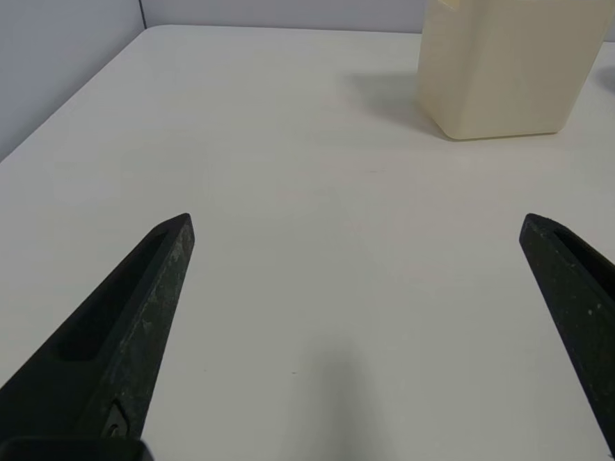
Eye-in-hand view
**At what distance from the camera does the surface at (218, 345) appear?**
0.216 meters

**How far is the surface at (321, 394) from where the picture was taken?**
0.196 meters

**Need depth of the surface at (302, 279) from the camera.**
0.249 meters

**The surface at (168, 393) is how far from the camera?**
0.197 meters

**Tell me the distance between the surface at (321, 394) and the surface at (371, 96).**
0.318 meters

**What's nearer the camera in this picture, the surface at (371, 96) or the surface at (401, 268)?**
the surface at (401, 268)

